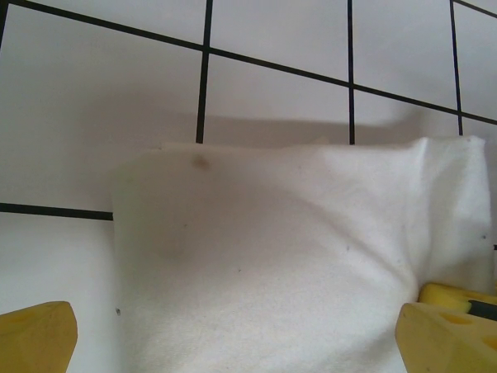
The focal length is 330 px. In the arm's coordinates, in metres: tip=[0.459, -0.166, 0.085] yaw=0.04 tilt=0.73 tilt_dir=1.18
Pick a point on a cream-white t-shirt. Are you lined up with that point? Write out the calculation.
Cream-white t-shirt: pixel (282, 272)
Going straight down, the gripper lands at: (188, 298)
Error right in the image ≈ 0.047 m
Error up in the image ≈ 0.011 m
Image right, in the arm's axes = (cos(yaw), sin(yaw)) = (cos(0.04), sin(0.04)) = (0.999, 0.040)
Image up, in the arm's axes = (-sin(yaw), cos(yaw)) = (-0.040, 0.999)
Move = error right × image right + error up × image up = 0.047 × (0.999, 0.040) + 0.011 × (-0.040, 0.999) = (0.047, 0.013) m
Goal = tip + move = (0.459, -0.166) + (0.047, 0.013) = (0.506, -0.153) m
Length of the move = √(0.047² + 0.013²) = 0.049 m
Lined up (within 0.02 m)? 0.049 ≥ 0.02, so no
